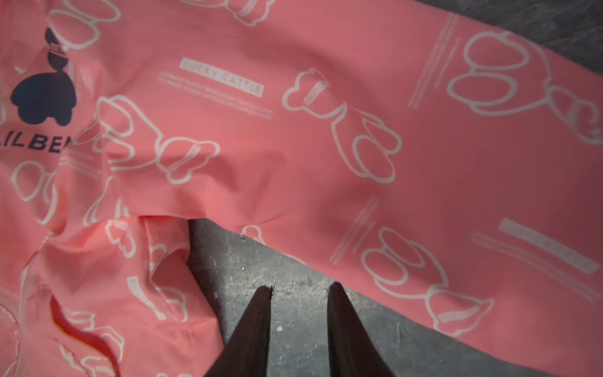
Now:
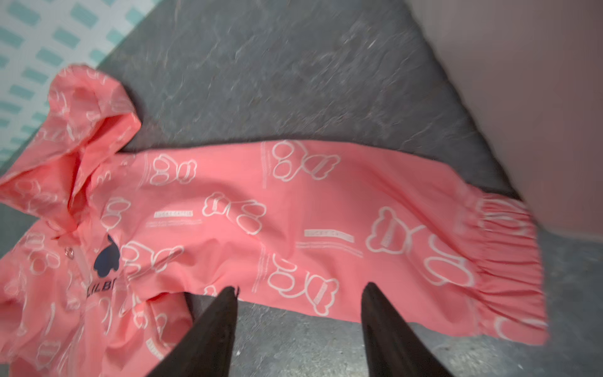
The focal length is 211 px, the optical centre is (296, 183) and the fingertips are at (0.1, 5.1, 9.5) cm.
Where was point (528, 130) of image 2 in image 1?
out of view
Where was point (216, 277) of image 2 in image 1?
[269, 217]
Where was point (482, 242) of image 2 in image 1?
out of view
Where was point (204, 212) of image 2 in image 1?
[287, 100]
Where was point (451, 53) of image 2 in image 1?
out of view
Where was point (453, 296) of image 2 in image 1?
out of view
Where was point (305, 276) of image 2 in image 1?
[435, 279]
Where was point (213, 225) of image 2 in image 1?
[290, 130]
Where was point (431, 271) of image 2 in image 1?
out of view
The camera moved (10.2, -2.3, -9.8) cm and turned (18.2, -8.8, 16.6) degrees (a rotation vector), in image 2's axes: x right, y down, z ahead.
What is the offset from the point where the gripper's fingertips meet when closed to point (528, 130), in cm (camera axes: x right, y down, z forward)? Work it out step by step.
Same point in image 1: out of view, so can't triangulate
Depth by eye ≈ 10.4 cm
Right of the camera ≈ 11.5 cm
Down from the camera ≈ -2.4 cm
Offset = (right, down, depth) - fingertips = (11.5, -2.4, 10.4) - (0.1, 5.1, 9.5) = (11.4, -7.5, 0.9) cm
If I closed now, would that point be between the fingertips? no
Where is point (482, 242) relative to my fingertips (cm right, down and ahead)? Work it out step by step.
Same point in image 1: out of view, so can't triangulate
Depth by eye ≈ 14.0 cm
Right of the camera ≈ 12.4 cm
Down from the camera ≈ 3.7 cm
Offset = (right, down, depth) - fingertips = (12.4, 3.7, 14.0) - (0.1, 5.1, 9.5) = (12.3, -1.4, 4.5) cm
If I closed now, would that point be between the fingertips? no
